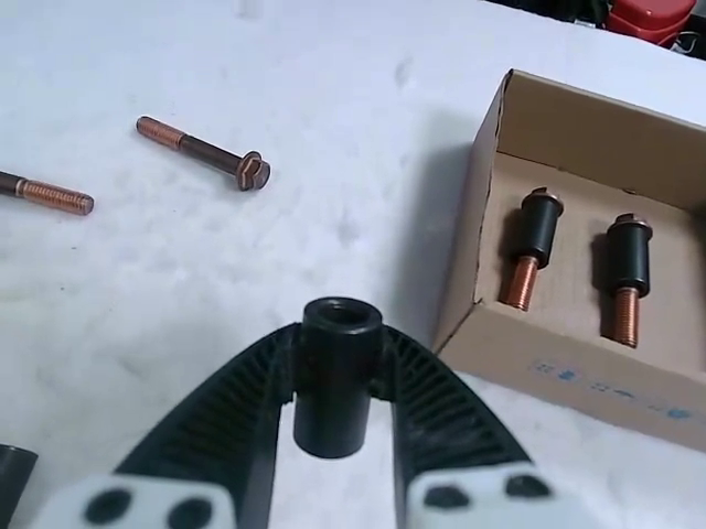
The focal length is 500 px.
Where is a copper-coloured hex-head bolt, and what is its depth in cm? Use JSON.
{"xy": [250, 170], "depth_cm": 23.0}
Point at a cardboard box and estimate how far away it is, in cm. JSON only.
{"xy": [611, 157], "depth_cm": 26.4}
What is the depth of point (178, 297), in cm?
20.5
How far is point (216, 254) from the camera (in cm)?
21.9
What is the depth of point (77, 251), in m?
0.210
